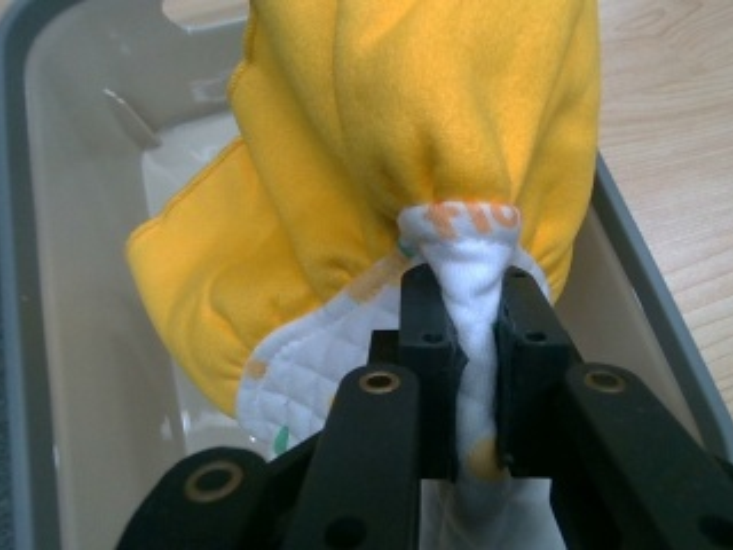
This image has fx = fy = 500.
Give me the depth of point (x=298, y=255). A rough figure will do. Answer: about 14 cm
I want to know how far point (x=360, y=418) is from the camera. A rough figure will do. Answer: about 7 cm
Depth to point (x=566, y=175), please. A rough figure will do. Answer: about 12 cm
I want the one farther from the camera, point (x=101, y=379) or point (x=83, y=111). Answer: point (x=83, y=111)
